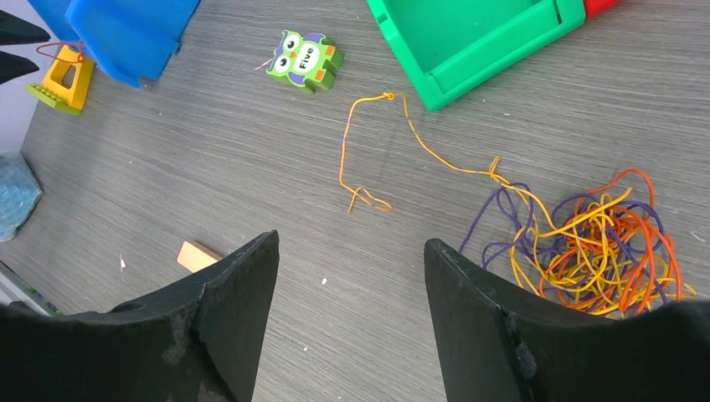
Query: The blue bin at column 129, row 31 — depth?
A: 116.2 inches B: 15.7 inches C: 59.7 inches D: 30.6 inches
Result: B: 15.7 inches
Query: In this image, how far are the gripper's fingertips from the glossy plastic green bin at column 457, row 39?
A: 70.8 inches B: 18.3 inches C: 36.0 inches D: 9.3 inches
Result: D: 9.3 inches
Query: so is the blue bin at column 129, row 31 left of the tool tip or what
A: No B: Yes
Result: B: Yes
